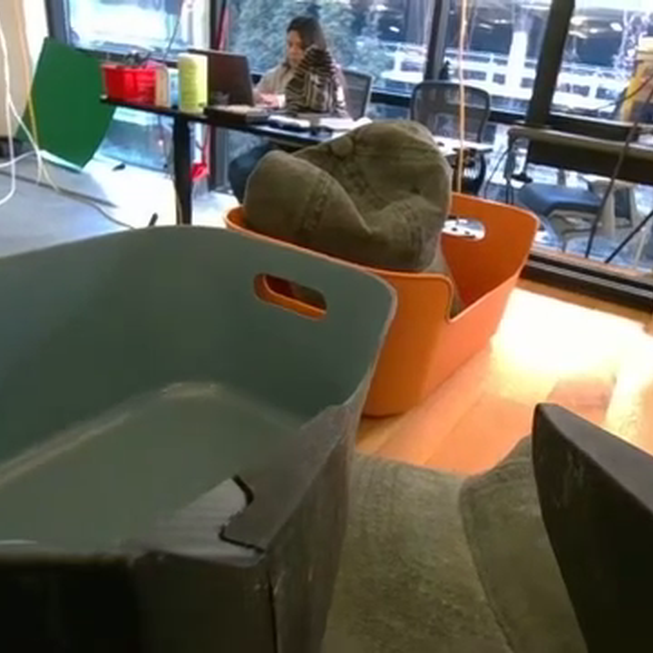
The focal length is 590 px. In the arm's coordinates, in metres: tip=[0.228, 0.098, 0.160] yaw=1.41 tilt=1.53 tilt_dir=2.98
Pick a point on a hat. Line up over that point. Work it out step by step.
Hat: pixel (345, 198)
Going straight down, the gripper lands: below the picture
Error right in the picture ≈ -0.042 m
Error up in the picture ≈ 0.346 m
Picture right, in the arm's axes = (cos(yaw), sin(yaw)) = (cos(1.41), sin(1.41)) = (0.160, 0.987)
Picture up, in the arm's axes = (-sin(yaw), cos(yaw)) = (-0.987, 0.160)
Move = error right · picture right + error up · picture up = -0.042 · (0.160, 0.987) + 0.346 · (-0.987, 0.160) = (-0.348, 0.014) m
Target = tip + move = (0.228, 0.098) + (-0.348, 0.014) = (-0.120, 0.112) m
Length of the move = √((-0.348)² + 0.014²) = 0.348 m
Lined up before the move (within 0.02 m)? 0.348 ≥ 0.02, so no
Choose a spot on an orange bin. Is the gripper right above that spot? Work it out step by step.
Orange bin: pixel (434, 341)
Going straight down, the gripper lands: below the picture
Error right in the picture ≈ 0.035 m
Error up in the picture ≈ 0.290 m
Picture right, in the arm's axes = (cos(yaw), sin(yaw)) = (cos(1.41), sin(1.41)) = (0.160, 0.987)
Picture up, in the arm's axes = (-sin(yaw), cos(yaw)) = (-0.987, 0.160)
Move = error right · picture right + error up · picture up = 0.035 · (0.160, 0.987) + 0.290 · (-0.987, 0.160) = (-0.281, 0.081) m
Target = tip + move = (0.228, 0.098) + (-0.281, 0.081) = (-0.053, 0.179) m
Length of the move = √((-0.281)² + 0.081²) = 0.292 m
Lined up (within 0.02 m)? 0.292 ≥ 0.02, so no
